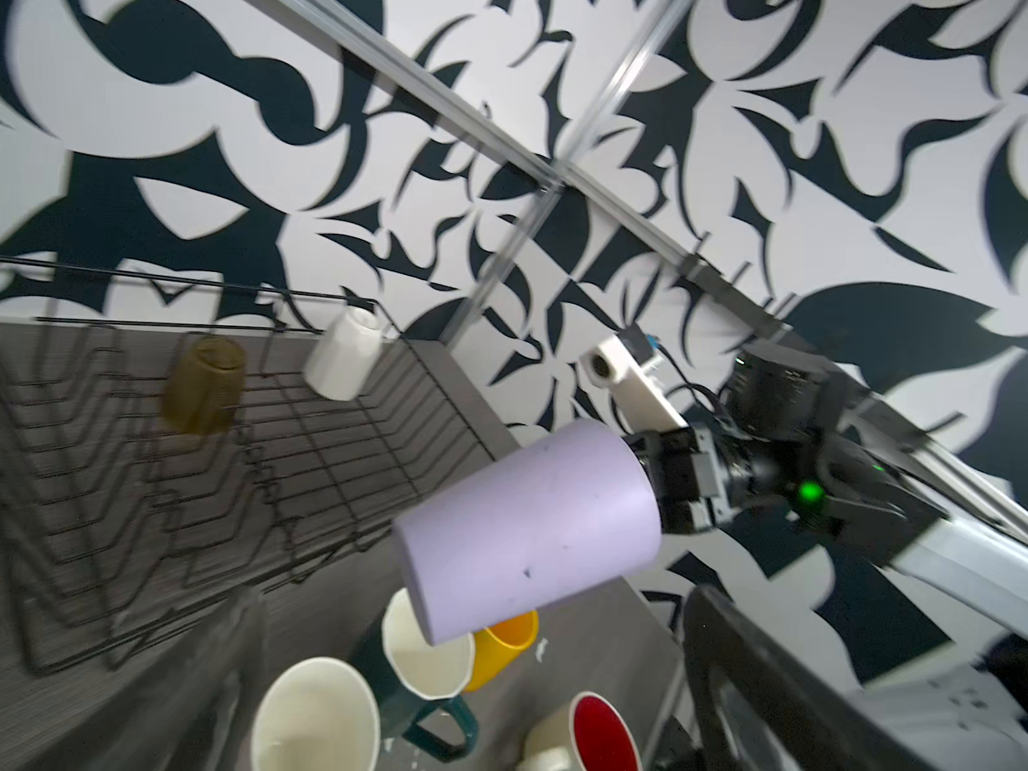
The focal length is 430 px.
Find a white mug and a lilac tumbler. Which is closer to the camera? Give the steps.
White mug: at (315, 721), depth ≈ 31.5 cm
Lilac tumbler: at (550, 523), depth ≈ 21.2 cm
Comparison: 21.2 < 31.5
Answer: lilac tumbler
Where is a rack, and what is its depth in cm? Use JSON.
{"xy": [143, 518], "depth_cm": 39.0}
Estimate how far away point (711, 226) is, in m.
0.739
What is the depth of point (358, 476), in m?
0.576
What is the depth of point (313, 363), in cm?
60.6
